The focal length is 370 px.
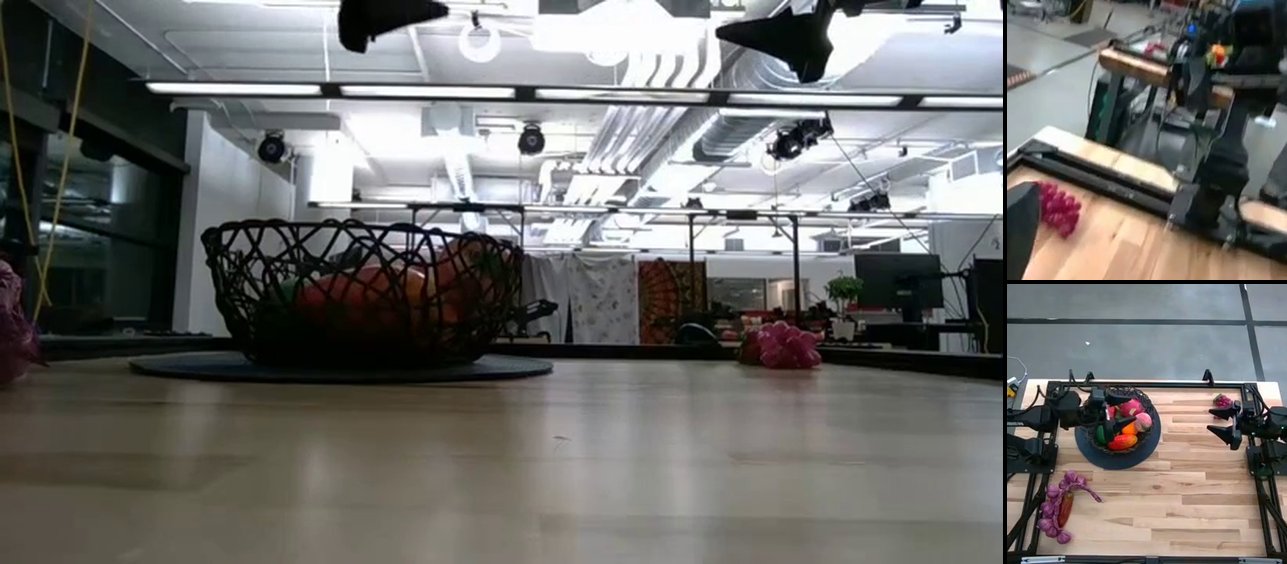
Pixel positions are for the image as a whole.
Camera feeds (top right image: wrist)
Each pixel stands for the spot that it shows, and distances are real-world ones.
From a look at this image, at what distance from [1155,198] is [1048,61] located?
365.5cm

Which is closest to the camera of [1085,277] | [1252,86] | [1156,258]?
[1252,86]

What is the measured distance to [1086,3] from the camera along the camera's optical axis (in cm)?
552.2

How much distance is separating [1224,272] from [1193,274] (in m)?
0.059

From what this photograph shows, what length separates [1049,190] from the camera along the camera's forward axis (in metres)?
0.616

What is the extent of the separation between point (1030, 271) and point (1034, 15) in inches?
224.32

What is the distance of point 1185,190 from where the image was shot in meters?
0.743

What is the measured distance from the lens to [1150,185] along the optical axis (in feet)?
2.475

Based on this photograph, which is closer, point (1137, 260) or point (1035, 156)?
point (1137, 260)

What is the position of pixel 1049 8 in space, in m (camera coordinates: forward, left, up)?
(5.575, 1.465, 1.985)

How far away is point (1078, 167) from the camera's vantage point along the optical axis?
0.751 meters

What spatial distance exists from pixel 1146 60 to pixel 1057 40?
11.405 ft

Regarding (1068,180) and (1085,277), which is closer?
(1085,277)

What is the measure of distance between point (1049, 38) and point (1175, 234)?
15.526 ft

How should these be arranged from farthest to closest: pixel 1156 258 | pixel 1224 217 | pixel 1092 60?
pixel 1092 60
pixel 1224 217
pixel 1156 258

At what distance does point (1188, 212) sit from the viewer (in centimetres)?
68.2

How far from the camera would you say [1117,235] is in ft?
2.037

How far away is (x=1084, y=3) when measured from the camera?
5.504 meters

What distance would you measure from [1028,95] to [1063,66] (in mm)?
1023

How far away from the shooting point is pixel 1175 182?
786 mm

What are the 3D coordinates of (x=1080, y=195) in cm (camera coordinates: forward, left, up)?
(69.1, 12.3, -10.3)

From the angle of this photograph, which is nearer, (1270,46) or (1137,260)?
(1270,46)

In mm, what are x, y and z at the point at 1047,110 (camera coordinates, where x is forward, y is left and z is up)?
(2999, 803, 237)
